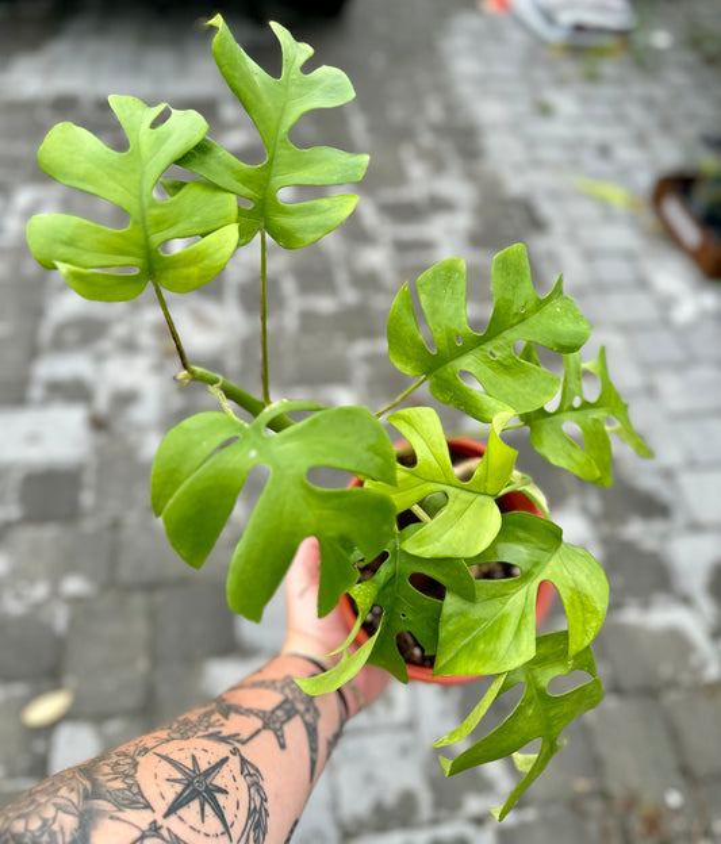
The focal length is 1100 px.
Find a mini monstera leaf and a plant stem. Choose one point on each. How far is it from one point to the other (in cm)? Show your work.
Mini monstera leaf: pixel (284, 497), depth ≈ 52.8 cm
Plant stem: pixel (264, 317), depth ≈ 62.1 cm
Gap across the image ≈ 9.7 cm
Depth gap = 62.1 - 52.8 = 9.3 cm
Distance = √(gap across the image² + depth gap²) = √(9.7² + 9.3²) = 13.4 cm
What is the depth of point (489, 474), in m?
0.58
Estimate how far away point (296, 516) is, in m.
0.53
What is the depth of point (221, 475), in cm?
52.8
